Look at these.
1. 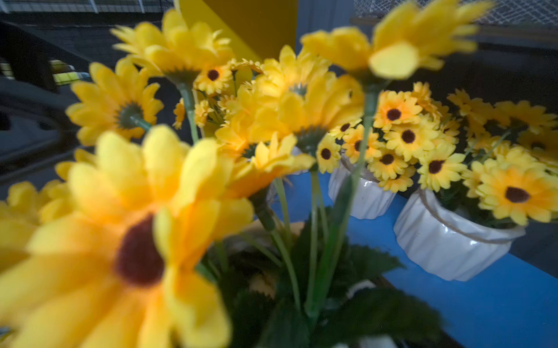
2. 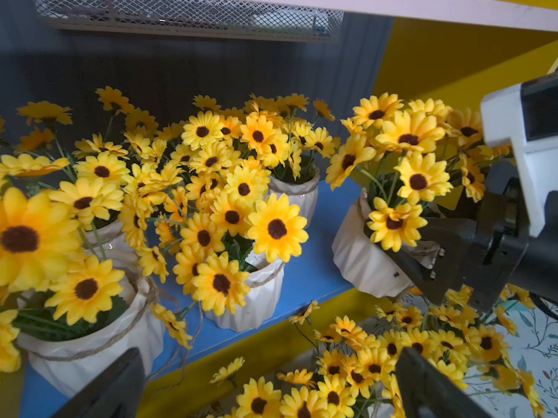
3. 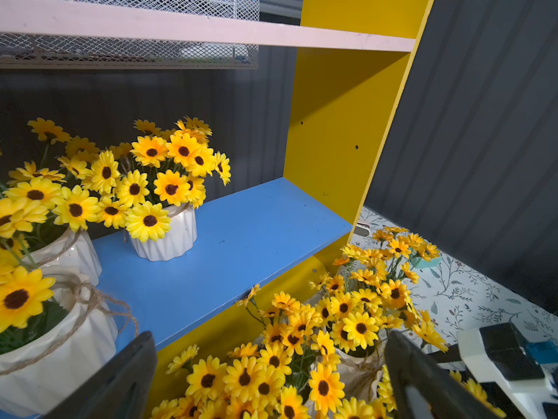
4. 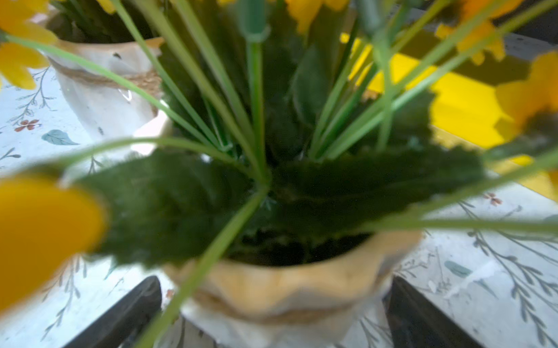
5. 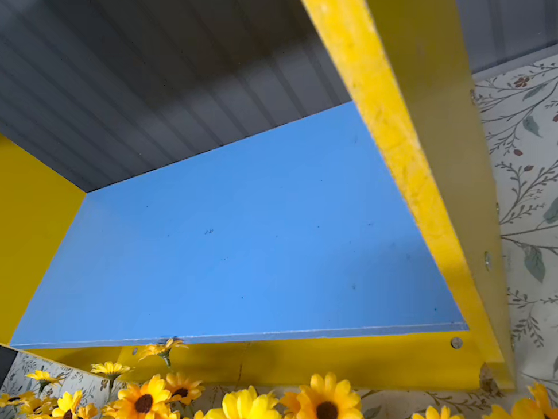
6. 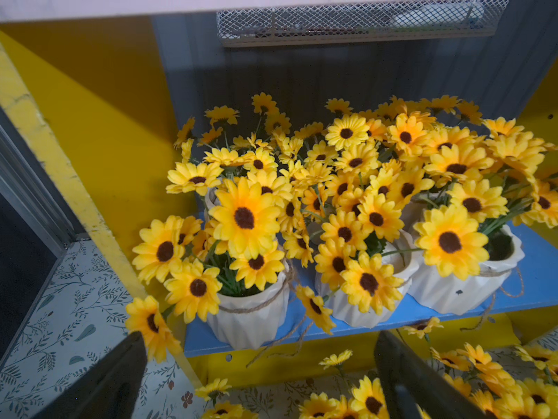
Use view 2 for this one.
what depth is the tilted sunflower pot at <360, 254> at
The tilted sunflower pot at <360, 254> sits about 265 millimetres away.

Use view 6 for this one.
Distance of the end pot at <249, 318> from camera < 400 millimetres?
Yes.

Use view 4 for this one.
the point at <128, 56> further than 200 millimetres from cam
No.

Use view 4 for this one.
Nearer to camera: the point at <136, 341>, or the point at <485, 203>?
The point at <136, 341> is nearer.

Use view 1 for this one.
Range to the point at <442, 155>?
Maybe 167 millimetres.

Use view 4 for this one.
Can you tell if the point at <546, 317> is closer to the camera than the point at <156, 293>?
No.

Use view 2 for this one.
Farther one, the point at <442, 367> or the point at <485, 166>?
The point at <442, 367>, by depth.

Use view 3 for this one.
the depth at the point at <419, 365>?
I'd estimate 76 millimetres.

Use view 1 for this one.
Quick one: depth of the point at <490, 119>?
196 millimetres, roughly.

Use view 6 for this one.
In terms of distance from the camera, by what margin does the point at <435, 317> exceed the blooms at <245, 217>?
Something like 152 millimetres.

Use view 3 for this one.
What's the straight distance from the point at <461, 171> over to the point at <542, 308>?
Looks like 349 millimetres.

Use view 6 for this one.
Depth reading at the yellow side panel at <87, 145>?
Depth: 108 millimetres.

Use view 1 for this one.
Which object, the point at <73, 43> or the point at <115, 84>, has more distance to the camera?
My answer is the point at <73, 43>.

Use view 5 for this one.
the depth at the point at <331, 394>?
Looks like 197 millimetres.

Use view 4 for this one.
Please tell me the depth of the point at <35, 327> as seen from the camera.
It's roughly 102 millimetres from the lens.

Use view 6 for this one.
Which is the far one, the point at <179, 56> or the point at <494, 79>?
That would be the point at <494, 79>.

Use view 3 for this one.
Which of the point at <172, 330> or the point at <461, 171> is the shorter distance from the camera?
Pretty sure it's the point at <172, 330>.

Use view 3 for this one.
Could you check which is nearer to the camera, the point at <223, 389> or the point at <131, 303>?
Pretty sure it's the point at <223, 389>.

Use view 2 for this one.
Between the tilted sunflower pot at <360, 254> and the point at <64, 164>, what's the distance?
It's about 247 millimetres.

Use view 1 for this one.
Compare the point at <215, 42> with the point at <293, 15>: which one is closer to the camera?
It's the point at <215, 42>.

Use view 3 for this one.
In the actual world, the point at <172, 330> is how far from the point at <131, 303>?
63 millimetres or so.

